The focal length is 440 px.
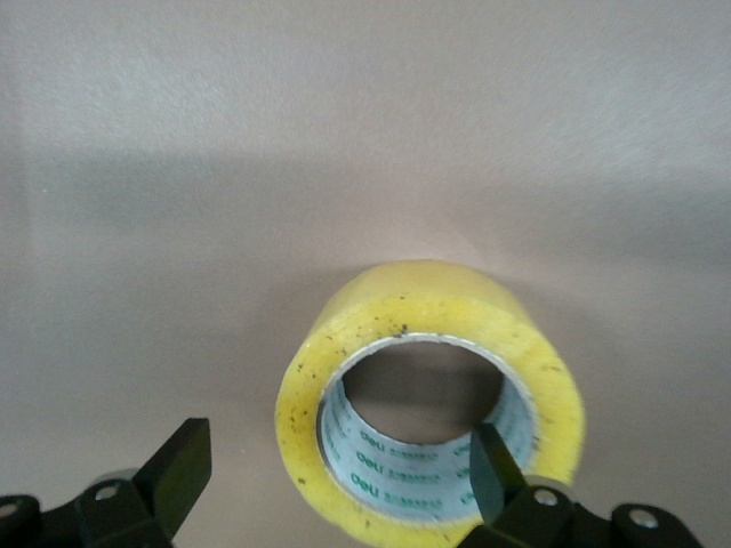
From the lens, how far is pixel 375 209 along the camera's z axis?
7.40 inches

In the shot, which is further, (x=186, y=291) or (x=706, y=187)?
(x=186, y=291)

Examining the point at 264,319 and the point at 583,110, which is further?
the point at 264,319

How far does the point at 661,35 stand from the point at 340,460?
202 mm

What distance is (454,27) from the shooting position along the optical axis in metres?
0.167

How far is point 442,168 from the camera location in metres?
0.181

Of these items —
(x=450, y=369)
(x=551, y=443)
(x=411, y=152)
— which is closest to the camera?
(x=551, y=443)

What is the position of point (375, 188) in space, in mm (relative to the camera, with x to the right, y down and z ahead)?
(3, -38, 186)

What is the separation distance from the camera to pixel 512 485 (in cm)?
11.5

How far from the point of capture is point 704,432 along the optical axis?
200mm

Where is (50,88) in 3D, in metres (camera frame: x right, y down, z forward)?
(-0.136, -0.082, 0.188)

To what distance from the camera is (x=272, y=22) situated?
173 millimetres

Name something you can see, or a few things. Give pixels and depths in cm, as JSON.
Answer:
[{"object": "yellow tape", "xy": [427, 393], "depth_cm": 20.9}]

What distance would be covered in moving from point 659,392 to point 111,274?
258 millimetres

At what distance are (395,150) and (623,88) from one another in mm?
89

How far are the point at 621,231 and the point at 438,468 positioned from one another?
12.9 centimetres

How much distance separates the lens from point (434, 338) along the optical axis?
151 millimetres

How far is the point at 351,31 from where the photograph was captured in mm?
171
